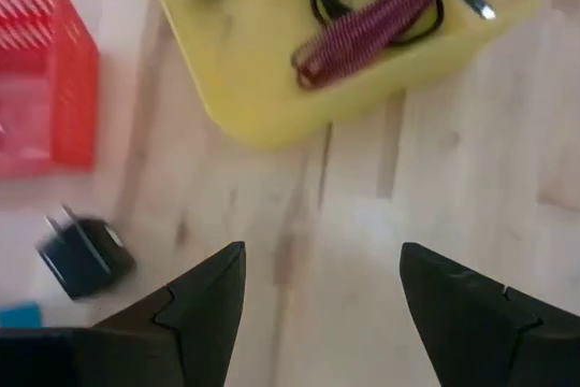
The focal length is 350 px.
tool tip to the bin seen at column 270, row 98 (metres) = 0.157
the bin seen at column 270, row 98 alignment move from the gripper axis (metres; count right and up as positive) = (-0.026, 0.037)
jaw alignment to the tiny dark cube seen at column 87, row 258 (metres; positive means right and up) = (-0.127, -0.045)
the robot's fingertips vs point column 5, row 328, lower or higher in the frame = higher
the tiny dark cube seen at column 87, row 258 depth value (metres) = 0.197
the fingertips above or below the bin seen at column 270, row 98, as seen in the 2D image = below
